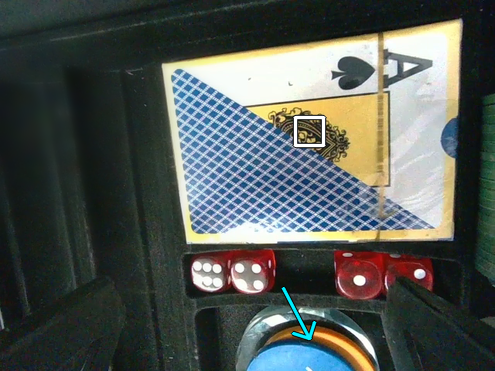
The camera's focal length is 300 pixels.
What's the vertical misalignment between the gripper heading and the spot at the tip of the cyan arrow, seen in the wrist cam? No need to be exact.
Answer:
Down 3 centimeters.
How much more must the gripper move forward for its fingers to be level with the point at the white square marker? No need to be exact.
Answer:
2 centimeters.
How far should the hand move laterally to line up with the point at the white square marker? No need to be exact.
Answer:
Right 2 centimeters.
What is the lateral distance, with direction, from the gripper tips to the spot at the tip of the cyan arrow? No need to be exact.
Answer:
Right 2 centimeters.
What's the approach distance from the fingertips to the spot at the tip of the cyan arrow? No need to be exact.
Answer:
1 centimeter.
